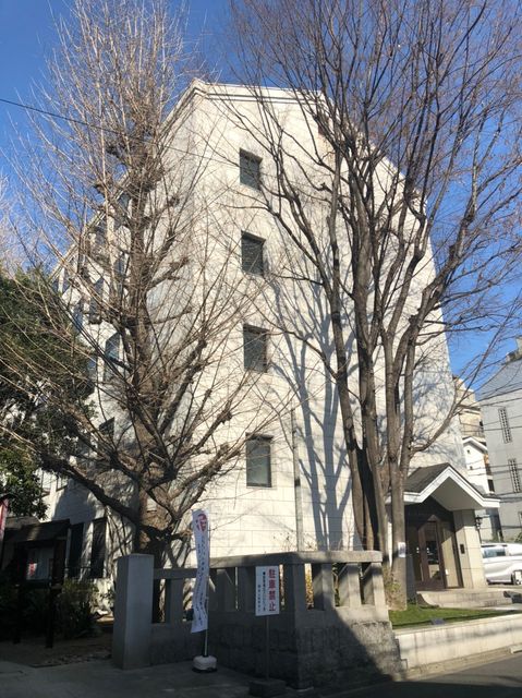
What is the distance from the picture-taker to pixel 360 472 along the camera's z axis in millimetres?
12789

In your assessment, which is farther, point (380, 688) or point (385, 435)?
point (385, 435)

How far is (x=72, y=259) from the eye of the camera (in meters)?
10.9

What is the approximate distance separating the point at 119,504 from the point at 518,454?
41.6m

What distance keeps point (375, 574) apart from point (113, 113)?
400 inches

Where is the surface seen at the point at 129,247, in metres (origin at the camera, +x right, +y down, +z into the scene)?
(-2.61, -2.01, 10.90)

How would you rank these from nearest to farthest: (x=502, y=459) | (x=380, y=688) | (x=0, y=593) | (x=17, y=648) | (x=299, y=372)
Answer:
(x=380, y=688)
(x=17, y=648)
(x=0, y=593)
(x=299, y=372)
(x=502, y=459)

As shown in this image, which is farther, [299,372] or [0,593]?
[299,372]

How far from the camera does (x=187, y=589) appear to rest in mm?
12438

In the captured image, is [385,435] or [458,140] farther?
[385,435]

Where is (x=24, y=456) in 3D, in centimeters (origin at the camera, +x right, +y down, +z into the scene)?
(-491, 223, 1145)

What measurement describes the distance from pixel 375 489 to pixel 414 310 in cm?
1141

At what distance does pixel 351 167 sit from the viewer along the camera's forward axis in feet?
42.5

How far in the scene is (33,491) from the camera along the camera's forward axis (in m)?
15.4

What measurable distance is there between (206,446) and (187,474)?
0.88m

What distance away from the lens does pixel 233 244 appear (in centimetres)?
1590

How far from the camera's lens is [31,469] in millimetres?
15031

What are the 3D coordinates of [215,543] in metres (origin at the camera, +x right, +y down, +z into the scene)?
(-1.09, 4.65, 13.17)

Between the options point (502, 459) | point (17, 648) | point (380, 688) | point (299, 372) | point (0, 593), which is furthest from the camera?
point (502, 459)

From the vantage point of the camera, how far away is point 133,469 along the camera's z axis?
35.2ft

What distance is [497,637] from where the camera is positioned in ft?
34.4

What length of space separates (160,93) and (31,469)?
10.2 m

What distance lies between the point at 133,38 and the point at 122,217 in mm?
3989
